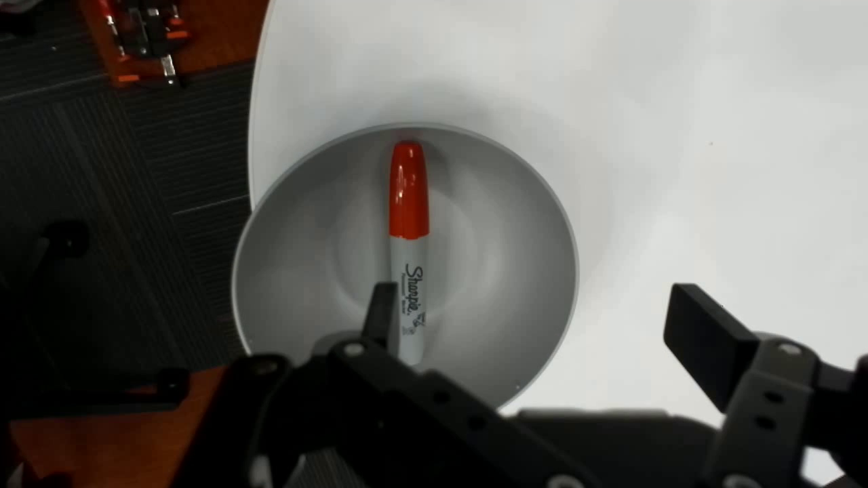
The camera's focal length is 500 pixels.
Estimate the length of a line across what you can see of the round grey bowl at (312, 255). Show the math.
True size ≈ 16.3 cm
Edge pixels: (249, 219), (576, 289)
Apparent size = √((576 - 249)² + (289 - 219)²) = 334 px
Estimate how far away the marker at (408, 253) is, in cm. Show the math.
True size ≈ 2.0 cm
Edge pixels: (390, 253), (426, 253)
Apparent size = 426 - 390 = 36 px
Distance = focal length × true size / apparent size = 500 × 2.0 / 36 = 27.8 cm
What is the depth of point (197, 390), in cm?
114.9
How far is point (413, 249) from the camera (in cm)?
27.2
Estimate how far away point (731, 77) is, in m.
0.299
